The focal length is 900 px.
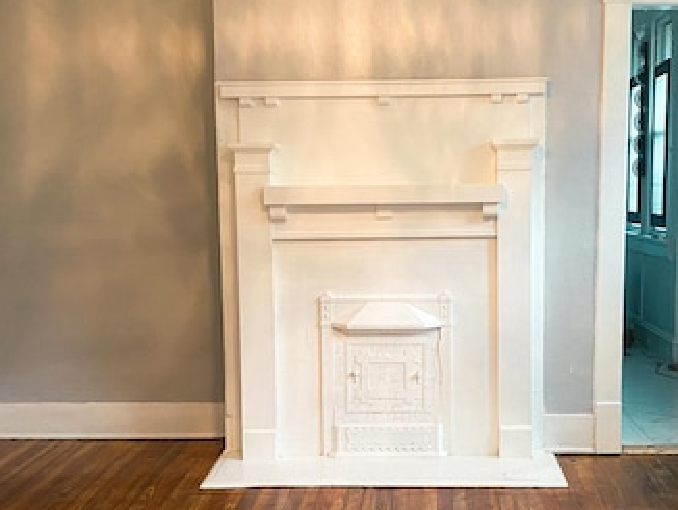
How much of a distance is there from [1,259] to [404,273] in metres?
2.07

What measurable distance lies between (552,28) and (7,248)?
9.32ft

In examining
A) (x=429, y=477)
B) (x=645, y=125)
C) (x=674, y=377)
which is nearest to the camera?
(x=429, y=477)

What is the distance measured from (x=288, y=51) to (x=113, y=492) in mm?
2047

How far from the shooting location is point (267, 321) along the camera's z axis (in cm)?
404

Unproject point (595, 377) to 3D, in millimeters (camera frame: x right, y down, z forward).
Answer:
(1193, 569, 4088)

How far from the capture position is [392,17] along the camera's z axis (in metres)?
4.06

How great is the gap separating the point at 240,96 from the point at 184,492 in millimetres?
1721

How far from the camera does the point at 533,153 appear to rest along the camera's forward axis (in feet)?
13.0

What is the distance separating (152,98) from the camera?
4.51m

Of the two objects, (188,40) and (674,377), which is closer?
(188,40)

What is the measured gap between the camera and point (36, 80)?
4571 millimetres

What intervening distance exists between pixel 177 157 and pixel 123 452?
1.45 meters

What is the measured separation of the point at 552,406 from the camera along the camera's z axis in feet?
13.6

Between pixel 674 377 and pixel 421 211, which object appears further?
pixel 674 377

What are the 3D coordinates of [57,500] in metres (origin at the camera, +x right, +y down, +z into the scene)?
(-1.14, 1.00, 3.73)

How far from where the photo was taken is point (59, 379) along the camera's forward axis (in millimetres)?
4664

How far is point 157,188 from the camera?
14.9ft

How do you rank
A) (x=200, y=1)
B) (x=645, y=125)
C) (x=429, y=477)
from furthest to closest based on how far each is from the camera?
(x=645, y=125), (x=200, y=1), (x=429, y=477)

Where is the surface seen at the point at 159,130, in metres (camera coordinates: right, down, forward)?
(-0.87, -0.60, 4.52)

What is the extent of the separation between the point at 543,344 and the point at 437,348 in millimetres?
527

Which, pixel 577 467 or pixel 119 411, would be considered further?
pixel 119 411

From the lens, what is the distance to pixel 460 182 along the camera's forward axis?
4013 mm
